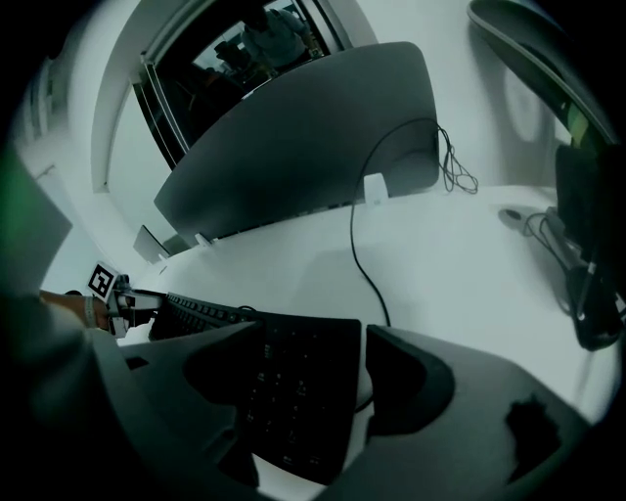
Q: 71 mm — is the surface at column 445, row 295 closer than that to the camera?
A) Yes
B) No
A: B
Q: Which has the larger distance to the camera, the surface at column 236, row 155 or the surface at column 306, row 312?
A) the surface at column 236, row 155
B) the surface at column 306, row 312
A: A
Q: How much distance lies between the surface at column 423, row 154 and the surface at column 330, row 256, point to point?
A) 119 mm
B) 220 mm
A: B
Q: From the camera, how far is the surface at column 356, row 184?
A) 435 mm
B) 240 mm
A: B
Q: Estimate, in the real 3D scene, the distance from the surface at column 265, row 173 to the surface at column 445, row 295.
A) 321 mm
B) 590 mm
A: A
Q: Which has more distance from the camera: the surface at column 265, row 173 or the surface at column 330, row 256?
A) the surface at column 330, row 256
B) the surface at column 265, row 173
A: B
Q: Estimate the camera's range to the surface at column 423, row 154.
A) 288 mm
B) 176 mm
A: B
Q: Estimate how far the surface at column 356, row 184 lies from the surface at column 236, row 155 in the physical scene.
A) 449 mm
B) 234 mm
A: B
